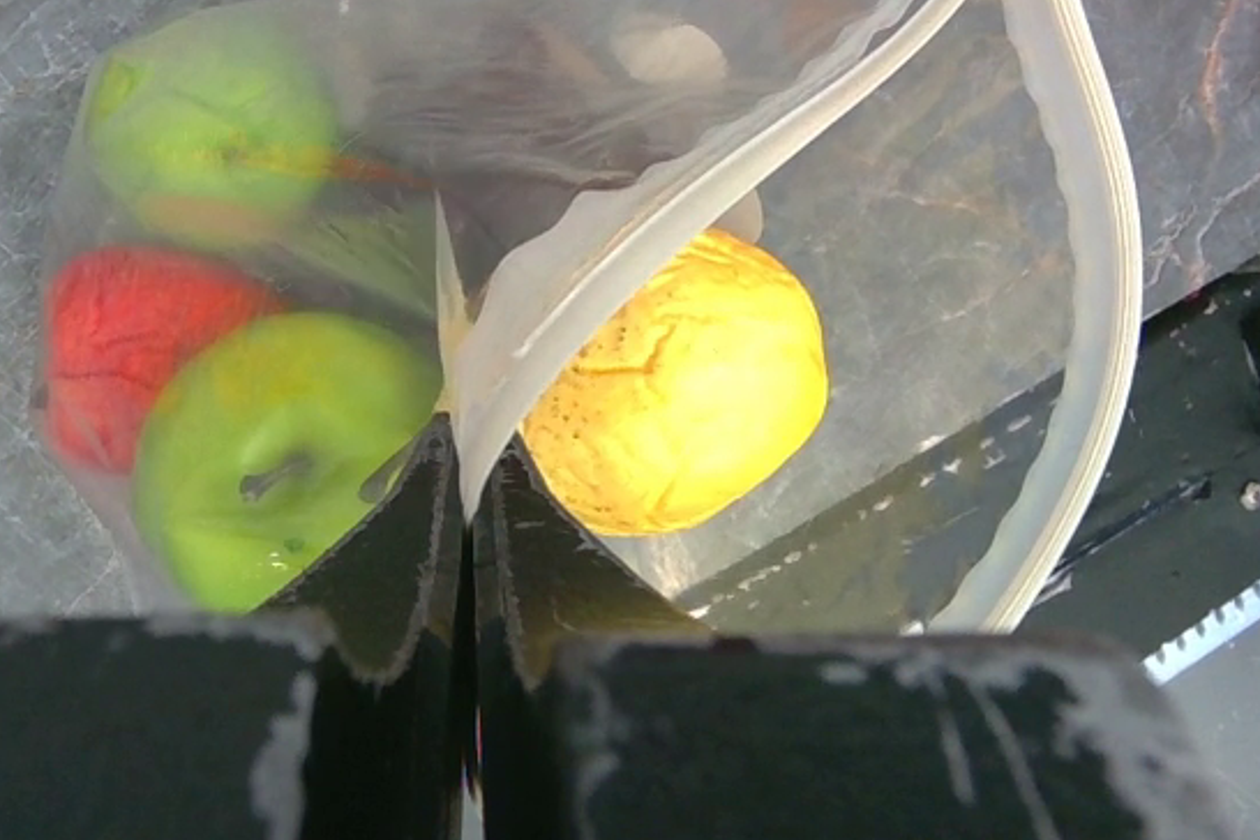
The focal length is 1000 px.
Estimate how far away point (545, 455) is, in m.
0.197
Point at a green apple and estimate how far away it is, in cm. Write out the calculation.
Pixel: (287, 416)
Endpoints: (162, 553), (384, 331)
Size in pixels = √((384 − 162)² + (553 − 331)²) = 314 px
True size ≈ 6.9 cm
Distance from the camera = focal length × true size / size in pixels = 1000 × 6.9 / 314 = 22.0 cm
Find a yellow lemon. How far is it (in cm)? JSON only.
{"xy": [681, 405], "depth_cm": 19.2}
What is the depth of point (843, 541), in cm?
36.9
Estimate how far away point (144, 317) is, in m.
0.244
